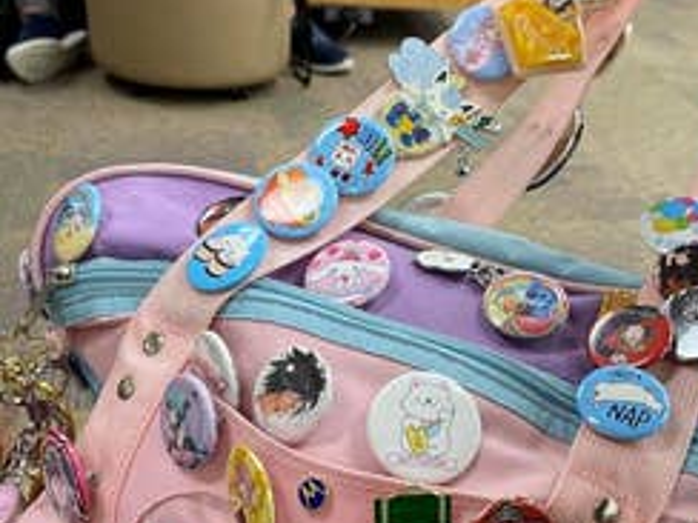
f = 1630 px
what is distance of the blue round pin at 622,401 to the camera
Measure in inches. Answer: Around 23.3 inches.
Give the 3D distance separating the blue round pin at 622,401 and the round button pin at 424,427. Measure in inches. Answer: That's roughly 2.9 inches.
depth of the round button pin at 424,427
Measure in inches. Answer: That's 23.8 inches.
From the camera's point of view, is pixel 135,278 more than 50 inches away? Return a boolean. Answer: False
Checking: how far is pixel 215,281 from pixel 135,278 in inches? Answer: ~1.9 inches
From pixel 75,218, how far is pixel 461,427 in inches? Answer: approx 7.6 inches
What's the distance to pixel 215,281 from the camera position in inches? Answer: Roughly 25.1 inches.
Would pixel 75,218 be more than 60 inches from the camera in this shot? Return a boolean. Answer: False
